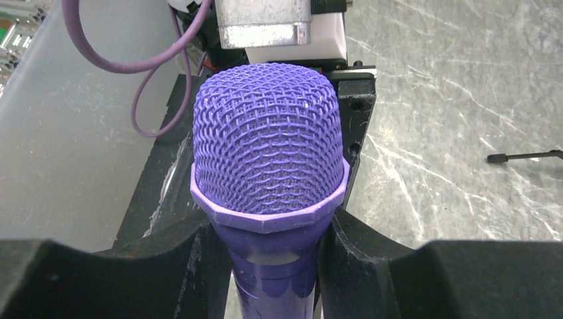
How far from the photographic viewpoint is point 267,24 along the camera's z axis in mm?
125

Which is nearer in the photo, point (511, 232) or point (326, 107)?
point (326, 107)

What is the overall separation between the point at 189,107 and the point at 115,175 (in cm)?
16.6

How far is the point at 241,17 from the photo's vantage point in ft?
0.408

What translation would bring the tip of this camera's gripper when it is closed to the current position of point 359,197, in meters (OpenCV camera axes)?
(0.108, 0.037, 0.257)

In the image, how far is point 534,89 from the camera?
16.06 inches

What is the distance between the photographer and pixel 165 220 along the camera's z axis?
441 mm

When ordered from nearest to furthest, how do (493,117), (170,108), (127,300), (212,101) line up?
(127,300) → (212,101) → (493,117) → (170,108)

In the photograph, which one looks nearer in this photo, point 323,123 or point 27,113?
point 323,123

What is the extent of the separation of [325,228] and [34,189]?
1.993ft

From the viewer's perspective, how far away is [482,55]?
436 millimetres

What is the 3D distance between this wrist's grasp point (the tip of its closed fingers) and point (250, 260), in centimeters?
5.4

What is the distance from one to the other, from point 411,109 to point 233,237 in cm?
40.8

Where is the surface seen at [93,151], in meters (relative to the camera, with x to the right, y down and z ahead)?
(-0.339, -0.011, 0.500)

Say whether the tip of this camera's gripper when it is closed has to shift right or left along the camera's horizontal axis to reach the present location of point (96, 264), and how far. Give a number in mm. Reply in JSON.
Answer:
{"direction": "left", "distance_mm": 23}

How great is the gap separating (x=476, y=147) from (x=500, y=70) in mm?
130

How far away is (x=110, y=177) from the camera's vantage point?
0.479 m

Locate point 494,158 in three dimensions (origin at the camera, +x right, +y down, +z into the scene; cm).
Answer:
(27.8, 0.0, 38.1)

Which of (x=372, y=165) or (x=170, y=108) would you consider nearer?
(x=372, y=165)

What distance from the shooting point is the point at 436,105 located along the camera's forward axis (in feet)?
1.396

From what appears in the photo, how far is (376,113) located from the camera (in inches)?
17.22

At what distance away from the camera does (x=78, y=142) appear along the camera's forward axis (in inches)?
20.15

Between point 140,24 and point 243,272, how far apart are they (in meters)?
0.621

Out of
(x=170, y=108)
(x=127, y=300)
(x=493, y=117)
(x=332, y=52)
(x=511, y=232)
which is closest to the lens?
(x=127, y=300)

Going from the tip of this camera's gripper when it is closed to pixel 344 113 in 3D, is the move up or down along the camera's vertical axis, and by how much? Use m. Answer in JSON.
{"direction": "up", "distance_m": 0.045}

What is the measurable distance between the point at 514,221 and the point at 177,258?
0.438 meters

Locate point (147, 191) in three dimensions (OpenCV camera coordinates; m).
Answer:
(-0.224, 0.053, 0.460)
